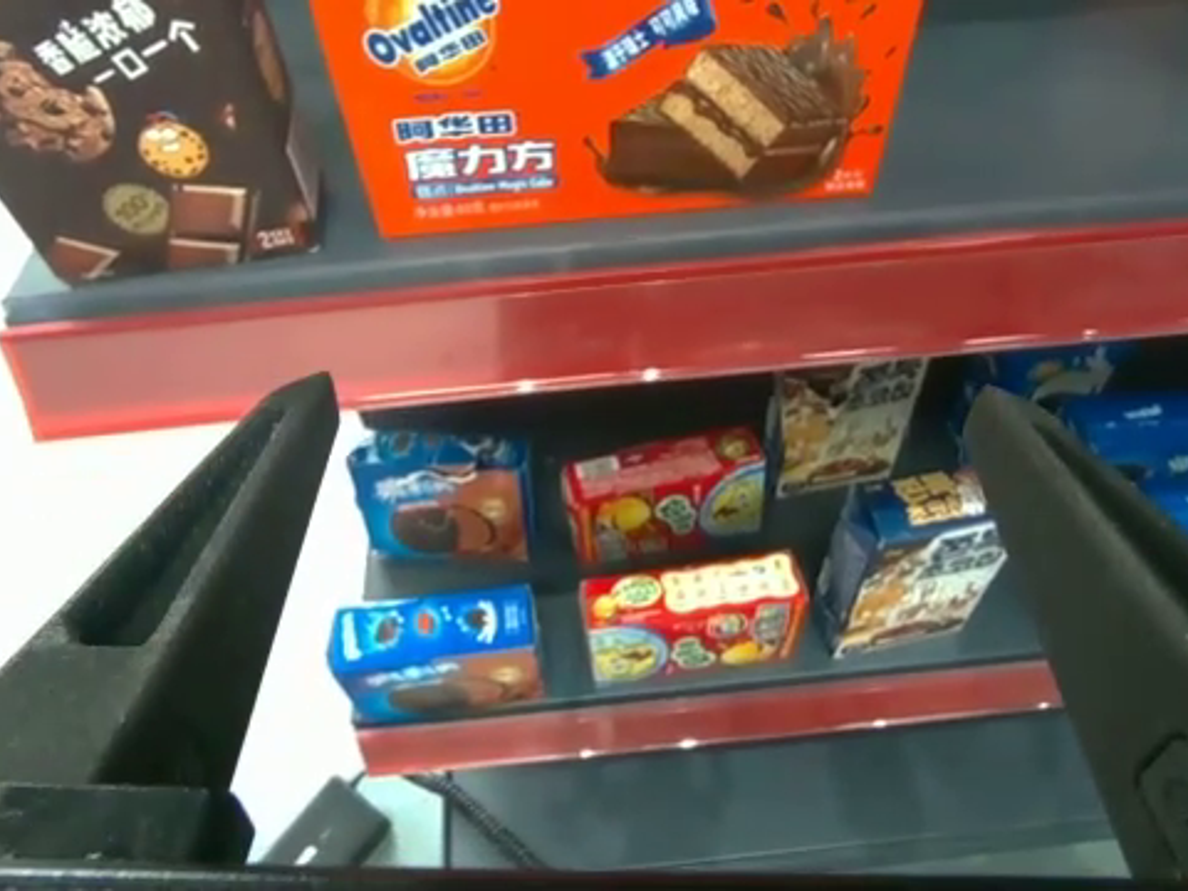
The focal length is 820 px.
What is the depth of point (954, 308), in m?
0.279
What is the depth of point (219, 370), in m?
0.275
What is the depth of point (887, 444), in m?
0.655
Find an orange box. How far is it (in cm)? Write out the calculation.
Location: (545, 112)
Edge pixels: (347, 118), (892, 118)
Size in pixels = 892 − 347 = 545 px
Physical size ≈ 17.0 cm
Distance = focal length × physical size / size in pixels = 820 × 17.0 / 545 = 25.6 cm
